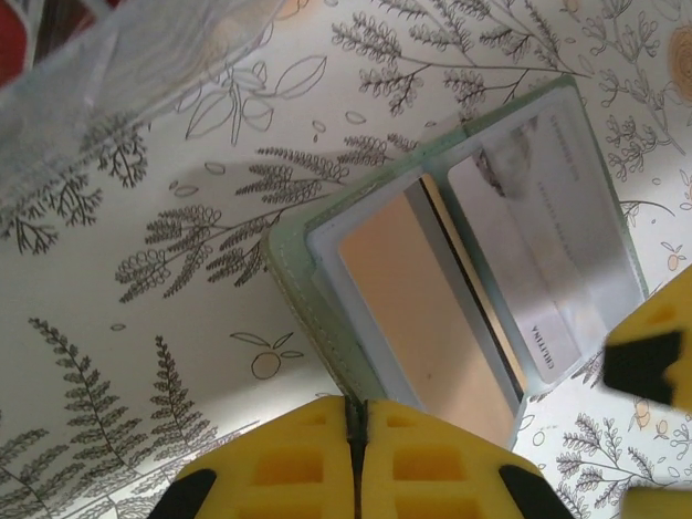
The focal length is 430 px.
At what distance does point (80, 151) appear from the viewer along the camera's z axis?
0.106m

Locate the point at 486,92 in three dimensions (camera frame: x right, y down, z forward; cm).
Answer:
(5.3, -6.3, 16.2)

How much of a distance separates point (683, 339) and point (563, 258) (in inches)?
2.43

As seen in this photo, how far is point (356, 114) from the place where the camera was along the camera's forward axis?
13.9 centimetres

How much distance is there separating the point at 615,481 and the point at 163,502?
213 mm

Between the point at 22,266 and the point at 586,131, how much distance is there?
0.633ft

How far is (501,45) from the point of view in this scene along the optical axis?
165mm

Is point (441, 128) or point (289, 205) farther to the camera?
point (441, 128)

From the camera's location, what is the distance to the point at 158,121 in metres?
0.114

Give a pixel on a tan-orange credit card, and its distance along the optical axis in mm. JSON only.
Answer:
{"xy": [422, 317], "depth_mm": 117}

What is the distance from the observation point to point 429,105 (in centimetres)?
15.1

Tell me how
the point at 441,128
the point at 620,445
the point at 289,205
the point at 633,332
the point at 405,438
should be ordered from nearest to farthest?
the point at 405,438
the point at 633,332
the point at 289,205
the point at 441,128
the point at 620,445

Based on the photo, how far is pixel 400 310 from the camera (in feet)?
0.365

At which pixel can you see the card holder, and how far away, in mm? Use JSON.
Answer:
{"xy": [306, 272], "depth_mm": 96}

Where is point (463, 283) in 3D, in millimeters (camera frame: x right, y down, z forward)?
(36, 7, 132)

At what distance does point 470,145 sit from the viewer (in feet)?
0.461

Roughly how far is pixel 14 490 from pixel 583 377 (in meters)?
0.199

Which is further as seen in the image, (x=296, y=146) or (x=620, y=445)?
(x=620, y=445)

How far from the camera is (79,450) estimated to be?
0.348 feet
